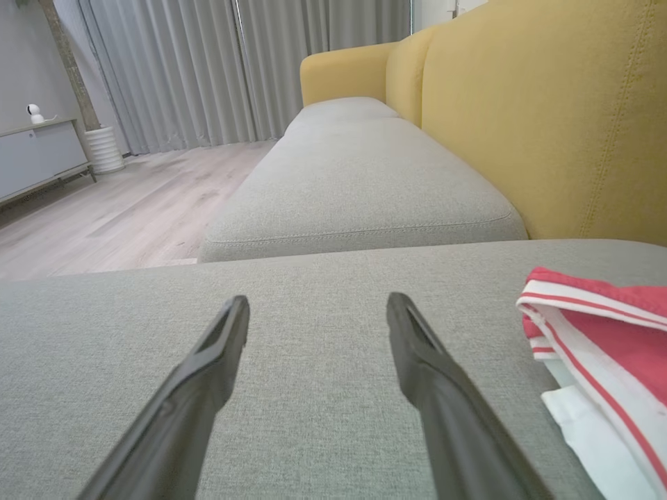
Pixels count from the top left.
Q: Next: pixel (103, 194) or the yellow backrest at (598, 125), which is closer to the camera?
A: the yellow backrest at (598, 125)
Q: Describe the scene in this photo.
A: The view looks along a sofa with grey seats and a yellow back, with two dark gripper fingers in the foreground. A piece of red and white fabric lies on the seat at the right. Behind are a pale wooden floor, grey curtains, a low cabinet and a plant trunk in a white pot.
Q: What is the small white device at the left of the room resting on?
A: The low cabinet.
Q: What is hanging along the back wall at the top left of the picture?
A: It is a long grey curtain.
